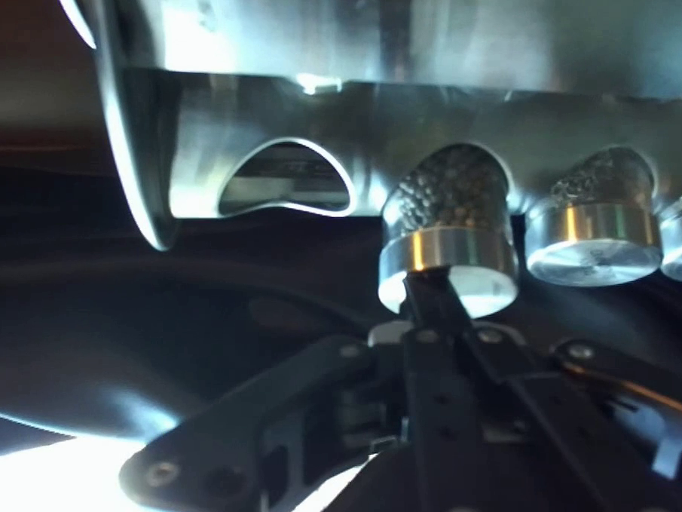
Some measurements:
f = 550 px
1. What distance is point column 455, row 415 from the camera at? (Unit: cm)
9.3cm
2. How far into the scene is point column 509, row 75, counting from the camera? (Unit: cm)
14.5cm
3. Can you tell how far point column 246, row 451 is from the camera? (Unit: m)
0.090m
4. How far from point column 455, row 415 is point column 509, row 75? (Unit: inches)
3.7in
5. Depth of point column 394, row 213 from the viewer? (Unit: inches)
6.9in
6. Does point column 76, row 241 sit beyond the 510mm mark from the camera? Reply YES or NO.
NO
